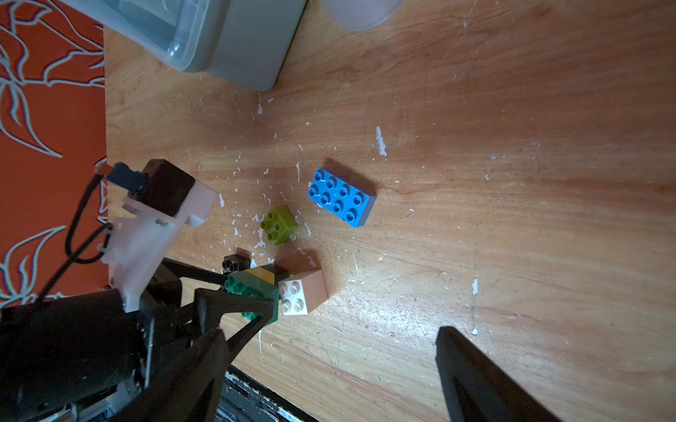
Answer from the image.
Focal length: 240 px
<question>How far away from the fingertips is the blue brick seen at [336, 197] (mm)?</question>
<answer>138</answer>
